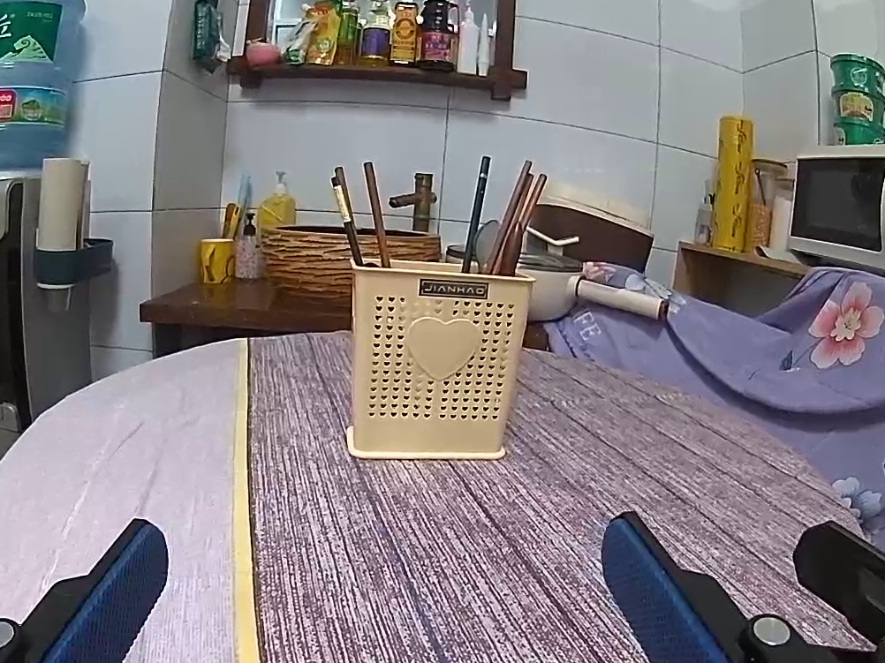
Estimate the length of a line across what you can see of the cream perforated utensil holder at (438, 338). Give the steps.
Actual size ≈ 13.1 cm
Edge pixels: (353, 358), (517, 365)
Apparent size = √((517 - 353)² + (365 - 358)²) = 164 px
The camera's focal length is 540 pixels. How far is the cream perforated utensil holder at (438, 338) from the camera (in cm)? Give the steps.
Depth = focal length × actual size / apparent size = 540 × 13.1 / 164 = 43.1 cm
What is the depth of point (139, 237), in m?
1.021
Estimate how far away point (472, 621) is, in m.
0.257
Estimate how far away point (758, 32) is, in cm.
106.4
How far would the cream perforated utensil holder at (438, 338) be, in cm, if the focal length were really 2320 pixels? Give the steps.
Depth = focal length × actual size / apparent size = 2320 × 13.1 / 164 = 185.3 cm
